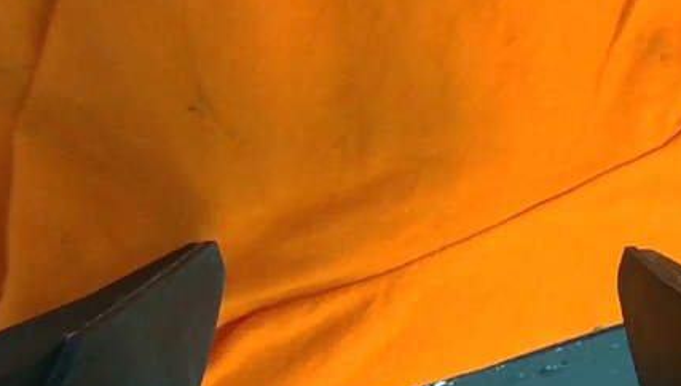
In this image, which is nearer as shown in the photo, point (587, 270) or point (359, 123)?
point (359, 123)

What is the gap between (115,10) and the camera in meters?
0.13

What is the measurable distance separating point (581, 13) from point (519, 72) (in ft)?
0.07

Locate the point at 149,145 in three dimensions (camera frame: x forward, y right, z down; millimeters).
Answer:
(146, -38, -10)

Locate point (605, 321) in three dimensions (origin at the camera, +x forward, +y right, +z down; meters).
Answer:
(0.239, 0.096, 0.046)

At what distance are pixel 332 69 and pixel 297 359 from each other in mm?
79

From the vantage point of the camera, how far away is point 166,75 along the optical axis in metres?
0.14

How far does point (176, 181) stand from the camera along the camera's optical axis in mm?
151

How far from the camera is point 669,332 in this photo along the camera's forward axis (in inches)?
4.49

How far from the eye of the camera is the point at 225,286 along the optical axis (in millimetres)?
169

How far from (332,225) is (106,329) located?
0.250 ft

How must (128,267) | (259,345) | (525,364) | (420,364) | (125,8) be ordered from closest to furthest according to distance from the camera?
(125,8) < (128,267) < (259,345) < (420,364) < (525,364)

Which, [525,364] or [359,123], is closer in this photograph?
[359,123]

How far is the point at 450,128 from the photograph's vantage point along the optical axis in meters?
0.17

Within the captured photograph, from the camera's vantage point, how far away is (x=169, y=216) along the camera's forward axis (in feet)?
0.51

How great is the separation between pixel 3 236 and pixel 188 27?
55 millimetres

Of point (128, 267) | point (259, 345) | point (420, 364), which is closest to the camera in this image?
point (128, 267)

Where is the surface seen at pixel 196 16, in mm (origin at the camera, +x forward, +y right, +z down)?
(136, -27, -34)

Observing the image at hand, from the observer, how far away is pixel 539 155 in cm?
18.7

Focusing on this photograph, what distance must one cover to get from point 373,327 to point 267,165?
0.06 meters

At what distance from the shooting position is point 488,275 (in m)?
0.20

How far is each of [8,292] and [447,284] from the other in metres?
0.11

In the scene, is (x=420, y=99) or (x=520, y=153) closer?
(x=420, y=99)
